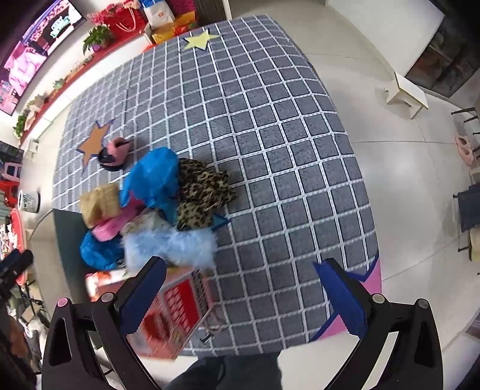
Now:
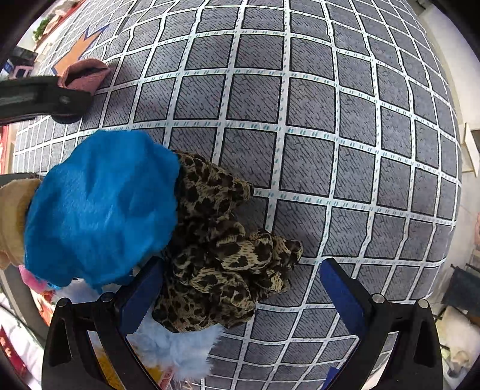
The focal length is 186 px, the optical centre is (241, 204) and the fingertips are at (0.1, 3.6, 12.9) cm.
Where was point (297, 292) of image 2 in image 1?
[244, 200]
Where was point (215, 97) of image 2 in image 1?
[185, 140]
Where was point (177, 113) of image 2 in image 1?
[173, 150]
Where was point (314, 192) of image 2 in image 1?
[230, 155]
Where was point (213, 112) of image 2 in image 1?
[186, 146]
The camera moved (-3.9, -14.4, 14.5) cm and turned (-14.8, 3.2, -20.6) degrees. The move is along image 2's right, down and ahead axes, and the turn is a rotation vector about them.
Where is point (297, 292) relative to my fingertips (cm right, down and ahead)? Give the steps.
Match in image 1: (244, 200)
Lens distortion: too large to triangulate
Depth by eye ~ 12.6 cm
Right of the camera ~ 4.3 cm
Down from the camera ~ 6.7 cm
From the fingertips = (right, down, depth) - fingertips = (4.3, 6.7, 12.6) - (0.1, 3.6, 12.9) = (4.2, 3.1, -0.3) cm
Would the fingertips close on that exact spot? no
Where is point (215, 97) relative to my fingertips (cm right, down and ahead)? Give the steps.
Match in image 1: (185, 140)
Lens distortion: too large to triangulate
Depth by eye ~ 11.4 cm
Right of the camera ~ -1.9 cm
Down from the camera ~ -7.6 cm
From the fingertips = (right, down, depth) - fingertips = (-1.9, -7.6, 11.4) - (0.1, 3.6, 12.9) = (-2.0, -11.2, -1.5) cm
Would the fingertips close on that exact spot? no
